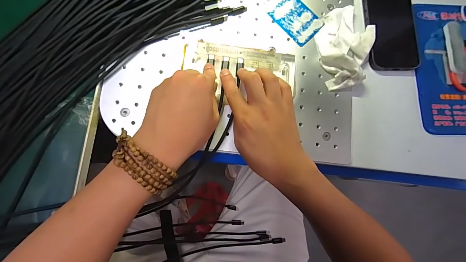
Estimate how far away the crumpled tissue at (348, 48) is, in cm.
33.0
